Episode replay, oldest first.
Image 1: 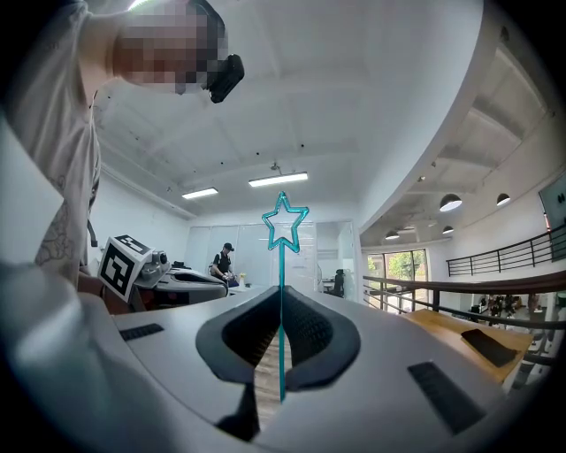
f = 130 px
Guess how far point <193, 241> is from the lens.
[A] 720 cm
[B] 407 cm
B
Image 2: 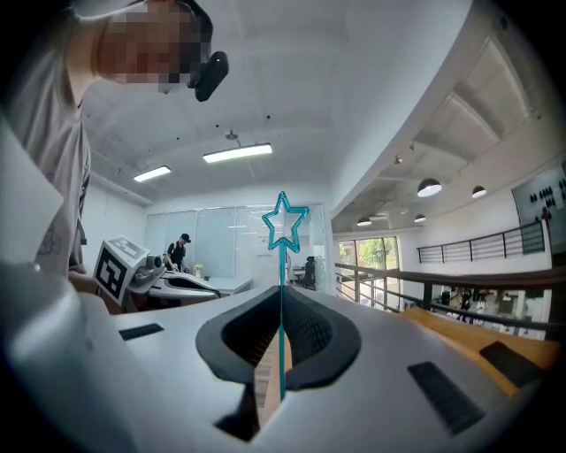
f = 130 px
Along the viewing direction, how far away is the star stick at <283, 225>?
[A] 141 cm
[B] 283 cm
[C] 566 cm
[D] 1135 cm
B
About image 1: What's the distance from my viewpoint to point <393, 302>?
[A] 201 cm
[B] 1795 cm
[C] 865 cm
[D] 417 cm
D
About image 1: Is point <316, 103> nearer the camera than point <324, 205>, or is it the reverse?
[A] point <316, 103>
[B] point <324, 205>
A
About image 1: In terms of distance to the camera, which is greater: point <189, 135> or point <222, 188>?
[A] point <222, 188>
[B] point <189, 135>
A
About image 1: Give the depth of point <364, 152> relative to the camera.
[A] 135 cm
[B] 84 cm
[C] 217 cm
C
